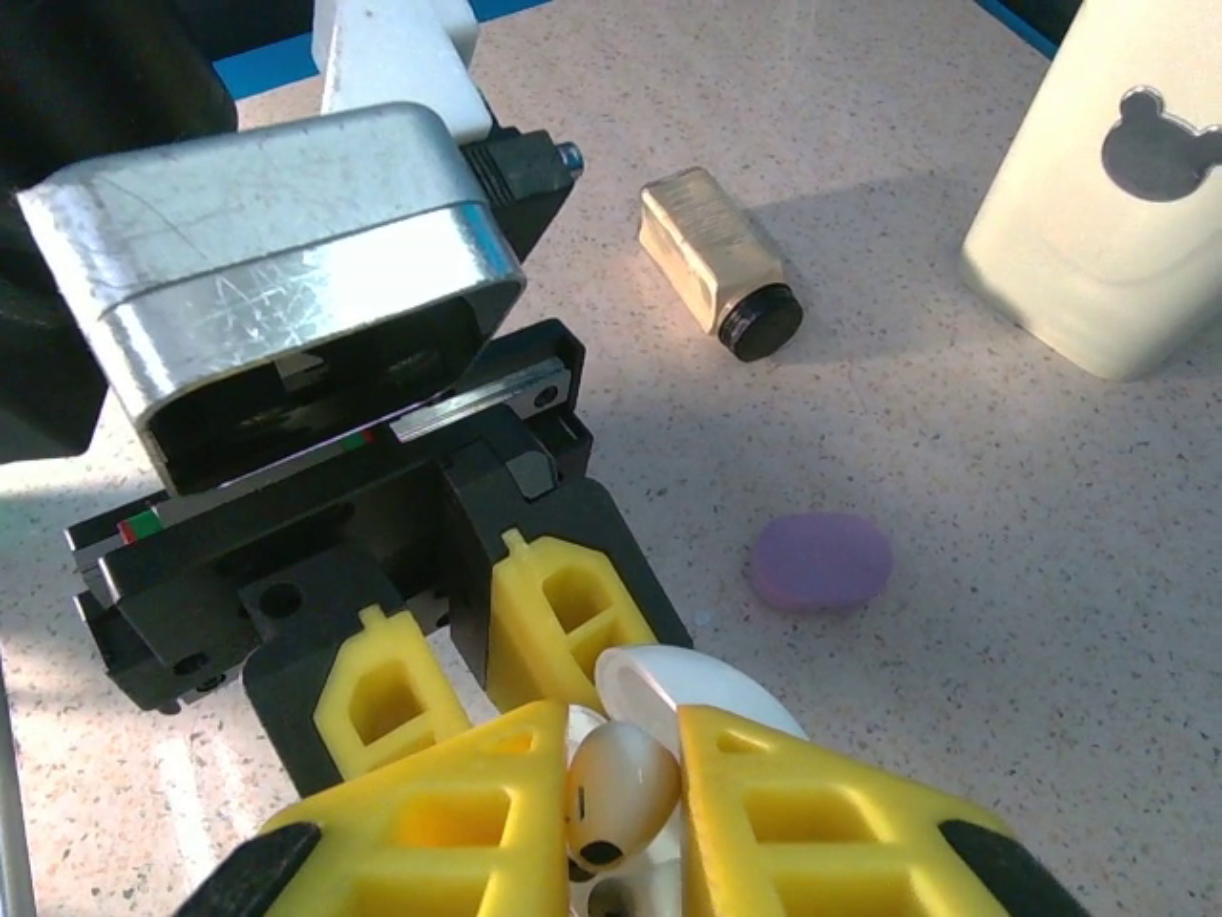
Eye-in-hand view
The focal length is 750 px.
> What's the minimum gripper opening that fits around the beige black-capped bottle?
~5.3 cm
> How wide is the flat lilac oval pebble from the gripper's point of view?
~4.2 cm
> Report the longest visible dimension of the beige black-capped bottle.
~11.2 cm
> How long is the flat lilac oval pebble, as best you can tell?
~6.1 cm
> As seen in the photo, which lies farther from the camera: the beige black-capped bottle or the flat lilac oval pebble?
the beige black-capped bottle
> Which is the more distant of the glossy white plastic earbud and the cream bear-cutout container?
the cream bear-cutout container
